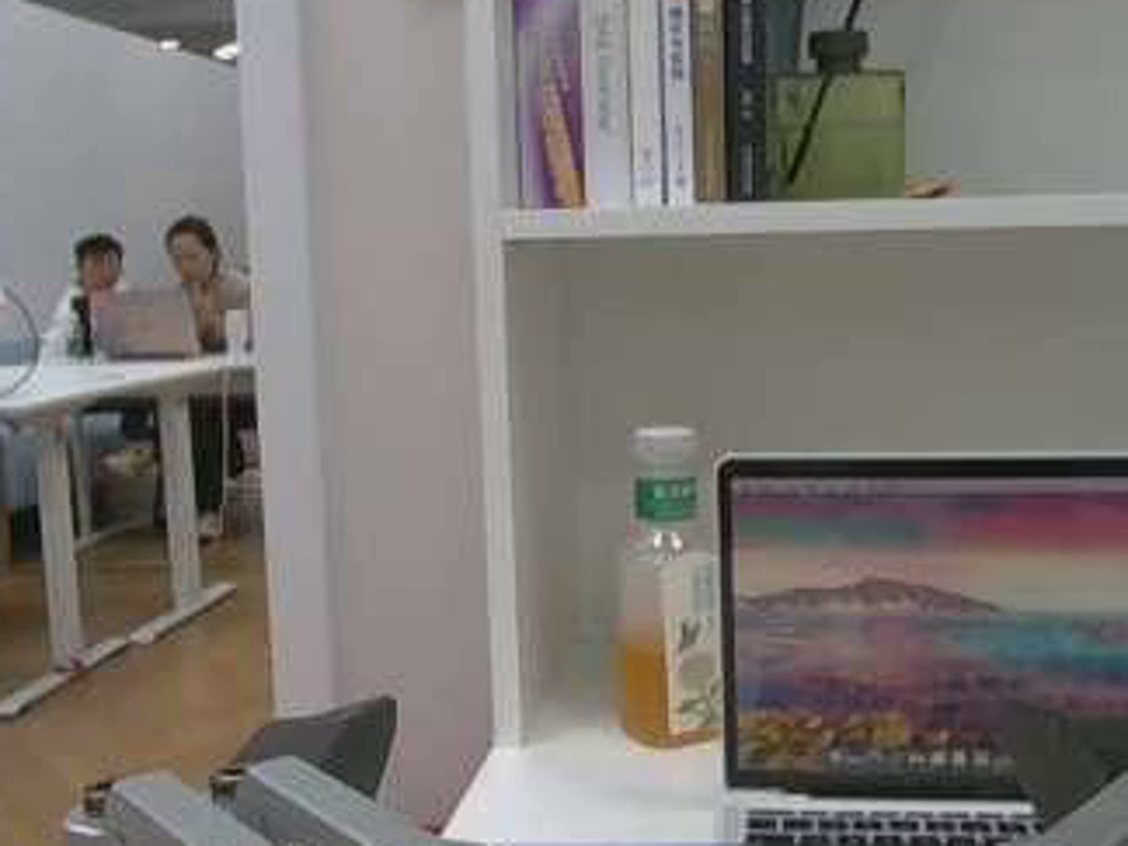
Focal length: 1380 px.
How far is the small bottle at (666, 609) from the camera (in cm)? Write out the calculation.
Real span ≈ 20.3 cm
Endpoints: (666, 429), (666, 746)
Apparent span = 746 - 429 = 317 px
Depth = focal length * real span / apparent span = 1380 * 20.3 / 317 = 88.4 cm
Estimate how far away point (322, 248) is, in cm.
111.9
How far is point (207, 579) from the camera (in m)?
4.456
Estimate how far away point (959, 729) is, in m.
0.752
